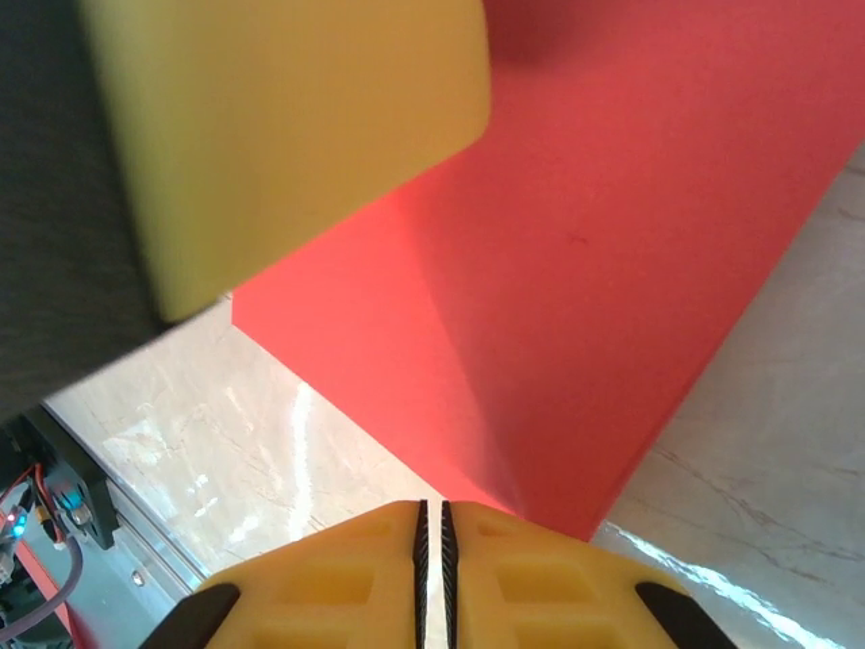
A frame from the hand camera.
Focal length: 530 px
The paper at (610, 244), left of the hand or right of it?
right
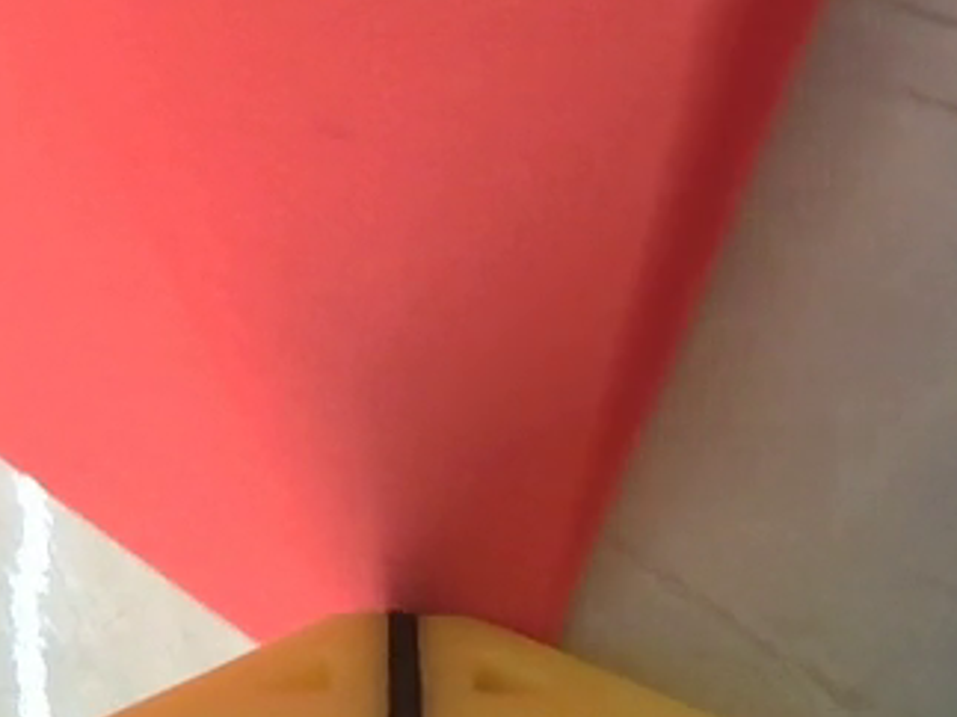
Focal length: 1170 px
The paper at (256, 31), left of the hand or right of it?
left
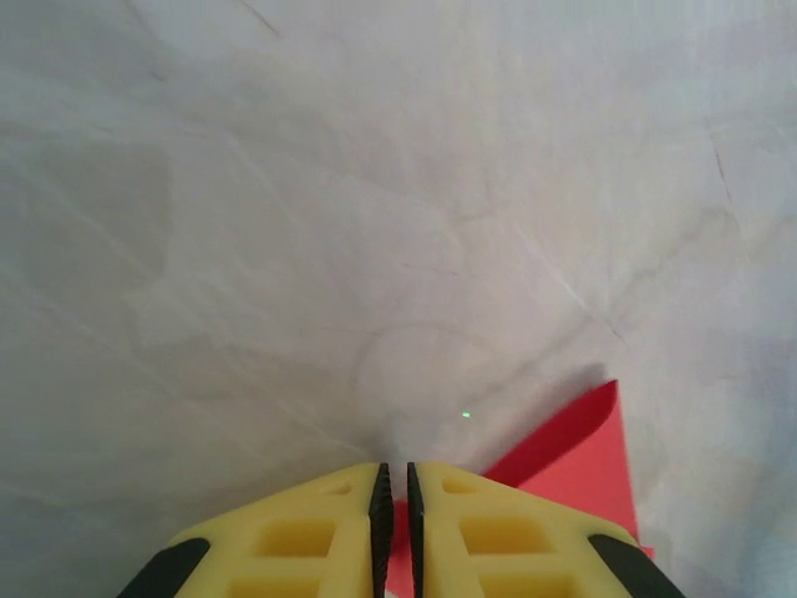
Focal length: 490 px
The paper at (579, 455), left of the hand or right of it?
right
